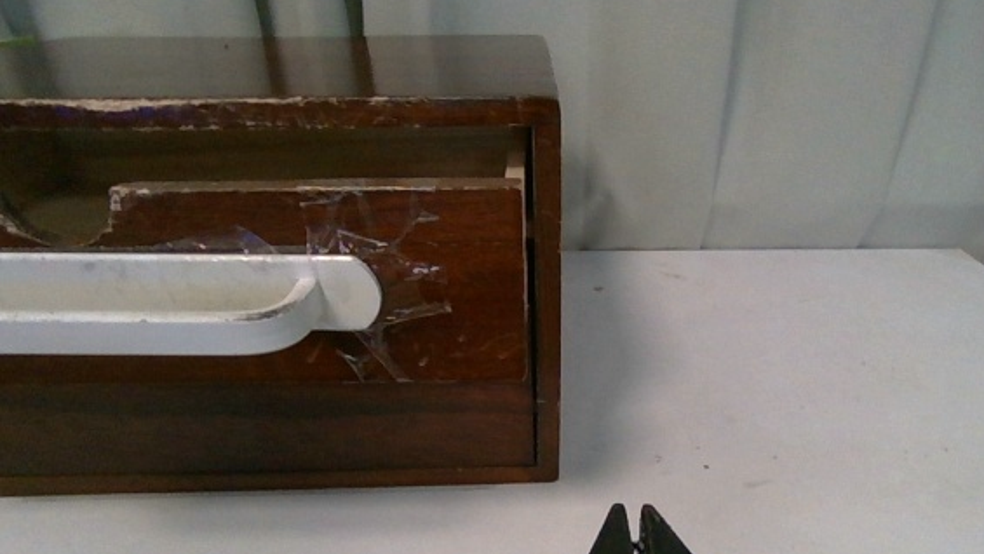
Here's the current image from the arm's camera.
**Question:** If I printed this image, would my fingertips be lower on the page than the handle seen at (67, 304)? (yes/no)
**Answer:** Yes.

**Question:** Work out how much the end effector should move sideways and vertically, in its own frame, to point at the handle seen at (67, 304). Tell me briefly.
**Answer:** Go 7.3 inches to the left and 1.4 inches down.

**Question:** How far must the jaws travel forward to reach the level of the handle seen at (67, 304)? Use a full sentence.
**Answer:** The forward offset of the handle from the gripper's fingertips along the tool axis is 5.9 inches.

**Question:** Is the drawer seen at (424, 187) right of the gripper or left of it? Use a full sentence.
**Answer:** With the gripper as reference, the drawer sits to the left.

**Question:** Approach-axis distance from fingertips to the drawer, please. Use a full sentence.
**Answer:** Along the tool axis, the drawer sits beyond the tool tip by 6.4 inches.

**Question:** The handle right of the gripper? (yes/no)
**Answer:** no

